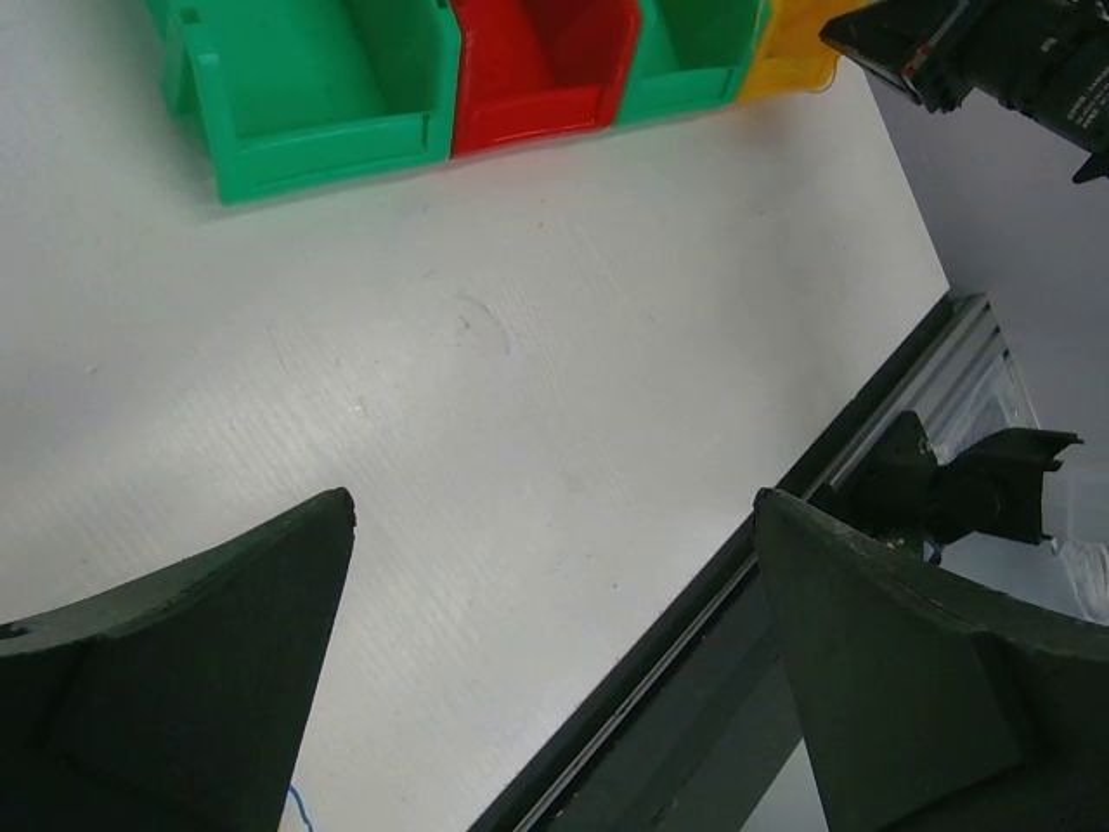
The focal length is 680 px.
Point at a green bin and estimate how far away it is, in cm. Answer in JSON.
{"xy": [309, 94], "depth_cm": 35.2}
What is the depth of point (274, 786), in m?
0.109
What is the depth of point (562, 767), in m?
0.412
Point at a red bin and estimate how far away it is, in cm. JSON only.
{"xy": [544, 61], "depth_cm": 42.8}
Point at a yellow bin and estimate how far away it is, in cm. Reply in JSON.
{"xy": [794, 61], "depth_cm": 51.1}
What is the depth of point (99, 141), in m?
0.302
